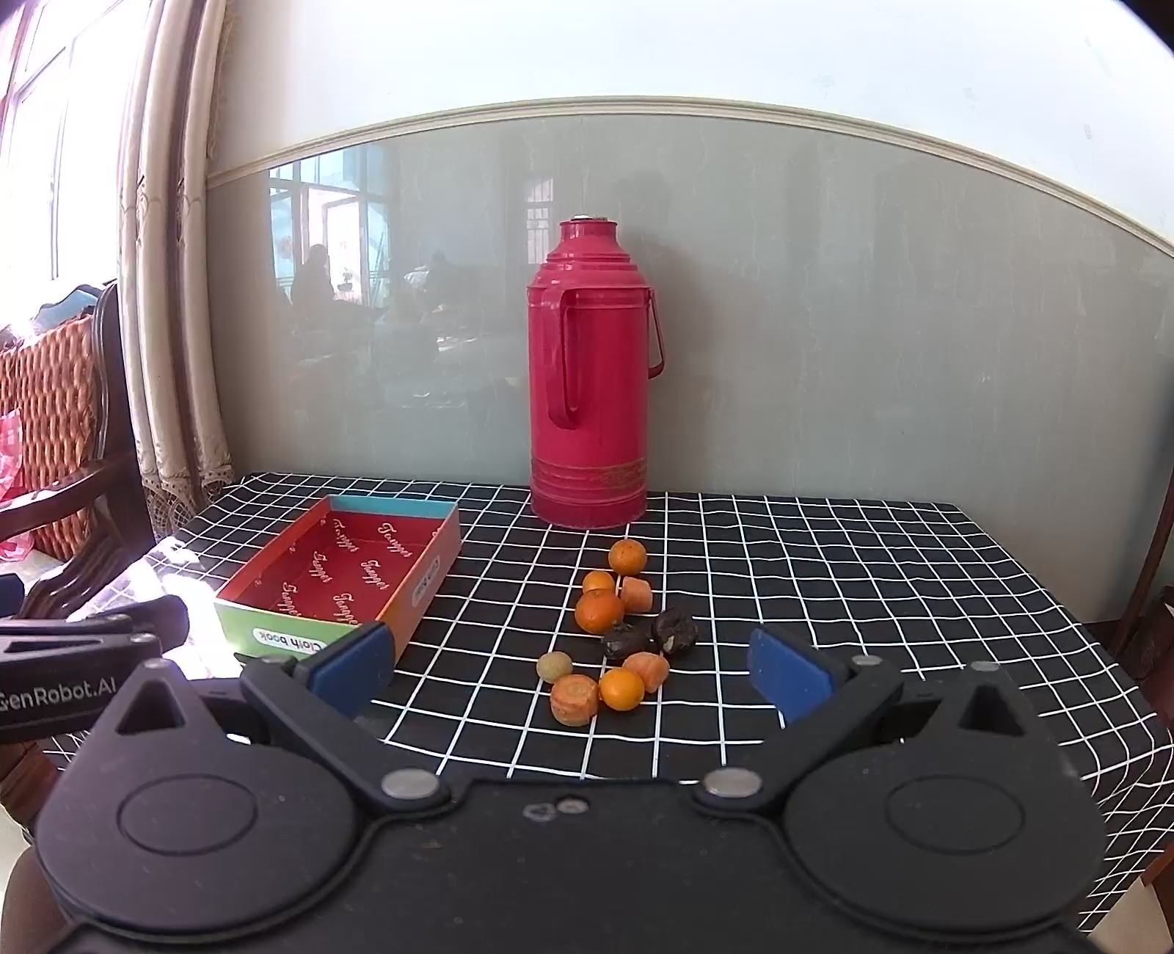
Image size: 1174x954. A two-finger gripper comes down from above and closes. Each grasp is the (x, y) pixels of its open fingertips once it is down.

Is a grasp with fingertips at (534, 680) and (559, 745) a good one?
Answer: No

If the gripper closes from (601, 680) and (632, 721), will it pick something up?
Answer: Yes

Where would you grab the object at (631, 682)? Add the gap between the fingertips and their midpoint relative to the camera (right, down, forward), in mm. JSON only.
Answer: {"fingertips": [[599, 670], [624, 733]], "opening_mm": 70, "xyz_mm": [27, 148, 382]}

